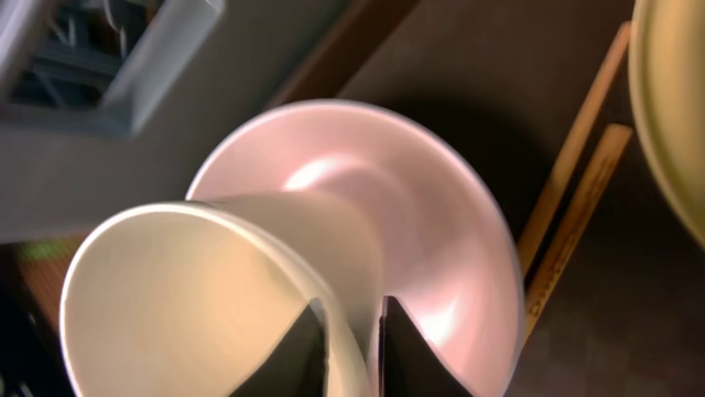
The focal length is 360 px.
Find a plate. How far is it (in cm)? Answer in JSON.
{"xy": [338, 148], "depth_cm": 11.7}
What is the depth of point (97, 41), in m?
0.19
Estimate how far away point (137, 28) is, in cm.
17.7
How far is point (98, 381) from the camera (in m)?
0.09
